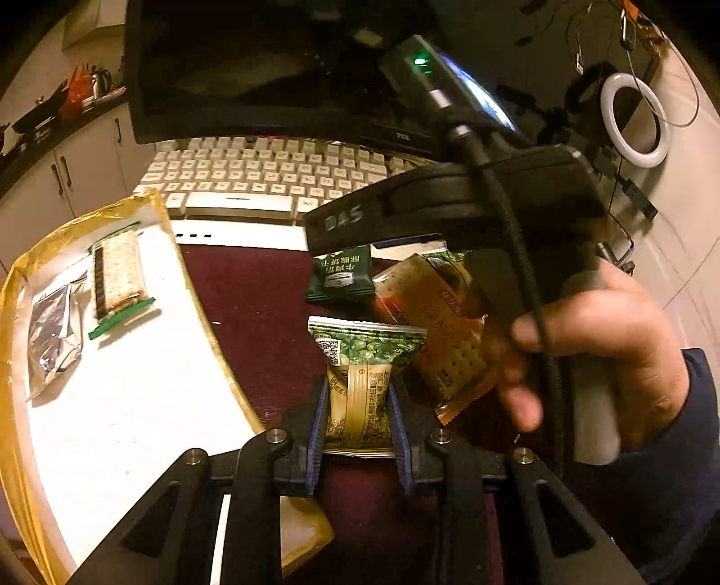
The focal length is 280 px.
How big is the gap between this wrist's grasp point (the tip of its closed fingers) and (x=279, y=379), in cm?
6.3

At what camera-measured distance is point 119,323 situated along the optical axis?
151 mm

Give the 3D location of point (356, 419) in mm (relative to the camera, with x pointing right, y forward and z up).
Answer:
(0, 113, -47)

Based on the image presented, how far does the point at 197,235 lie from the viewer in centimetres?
22.4

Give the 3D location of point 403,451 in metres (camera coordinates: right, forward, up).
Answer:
(0.015, 0.077, -0.044)

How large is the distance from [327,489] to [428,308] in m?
0.15

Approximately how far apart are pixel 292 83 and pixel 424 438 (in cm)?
37.2

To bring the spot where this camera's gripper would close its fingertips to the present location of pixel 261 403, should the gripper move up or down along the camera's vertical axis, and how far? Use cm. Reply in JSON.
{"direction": "down", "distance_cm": 2.3}

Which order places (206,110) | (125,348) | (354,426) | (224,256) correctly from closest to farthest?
(354,426)
(125,348)
(224,256)
(206,110)

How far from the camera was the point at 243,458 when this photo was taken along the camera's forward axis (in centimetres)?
6.7

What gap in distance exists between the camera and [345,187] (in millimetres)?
276

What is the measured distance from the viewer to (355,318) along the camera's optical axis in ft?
0.70

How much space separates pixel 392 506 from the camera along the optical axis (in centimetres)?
13.3

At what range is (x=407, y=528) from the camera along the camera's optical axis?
0.12 metres

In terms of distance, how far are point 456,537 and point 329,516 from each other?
0.11 meters

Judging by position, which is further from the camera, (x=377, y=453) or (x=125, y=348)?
(x=125, y=348)

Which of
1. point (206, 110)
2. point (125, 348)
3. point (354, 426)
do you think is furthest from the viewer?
point (206, 110)

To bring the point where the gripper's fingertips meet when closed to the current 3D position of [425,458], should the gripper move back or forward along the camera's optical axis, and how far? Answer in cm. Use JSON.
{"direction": "back", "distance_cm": 5.8}

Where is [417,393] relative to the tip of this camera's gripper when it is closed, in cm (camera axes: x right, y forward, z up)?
(4.4, 5.5, -2.4)

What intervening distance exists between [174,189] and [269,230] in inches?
4.68

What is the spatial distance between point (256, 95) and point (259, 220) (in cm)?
17.8

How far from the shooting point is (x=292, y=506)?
12.2 cm

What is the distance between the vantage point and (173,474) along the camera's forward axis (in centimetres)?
5.6

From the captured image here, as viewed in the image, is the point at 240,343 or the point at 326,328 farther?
the point at 240,343

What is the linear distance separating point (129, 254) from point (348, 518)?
0.809ft

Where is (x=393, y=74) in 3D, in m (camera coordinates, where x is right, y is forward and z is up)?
(0.020, 0.106, 0.126)

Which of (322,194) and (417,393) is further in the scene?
(322,194)
